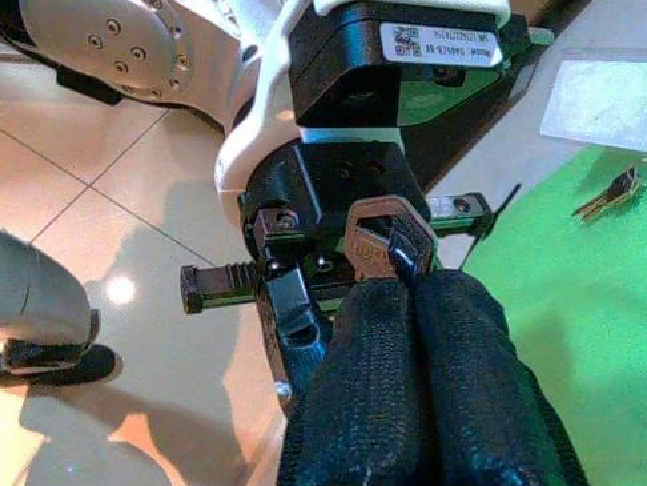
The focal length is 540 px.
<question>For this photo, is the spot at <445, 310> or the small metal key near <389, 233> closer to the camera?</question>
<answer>the spot at <445, 310></answer>
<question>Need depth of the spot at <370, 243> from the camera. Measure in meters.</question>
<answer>0.107 meters</answer>
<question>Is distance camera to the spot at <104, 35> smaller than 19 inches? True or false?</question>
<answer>true</answer>
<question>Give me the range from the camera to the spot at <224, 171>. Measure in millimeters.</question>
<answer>174 millimeters</answer>
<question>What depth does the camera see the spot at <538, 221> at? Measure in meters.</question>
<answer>0.426 meters</answer>
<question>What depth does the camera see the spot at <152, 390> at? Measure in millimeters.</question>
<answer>845 millimeters</answer>
